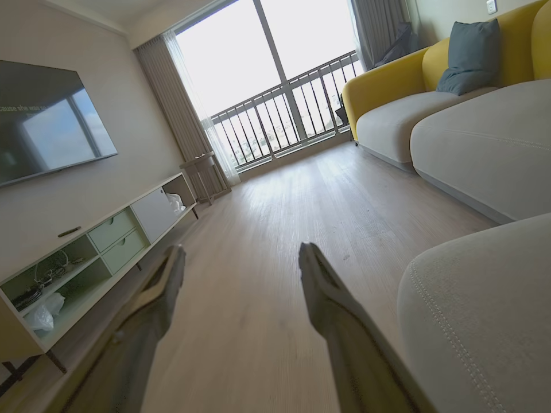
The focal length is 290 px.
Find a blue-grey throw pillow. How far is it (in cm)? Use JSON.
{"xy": [467, 57], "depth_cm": 140.6}
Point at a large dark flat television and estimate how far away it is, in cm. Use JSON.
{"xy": [11, 115], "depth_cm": 161.7}
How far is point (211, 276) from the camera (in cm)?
150.2
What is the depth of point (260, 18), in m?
3.203
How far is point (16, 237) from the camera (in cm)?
147.0
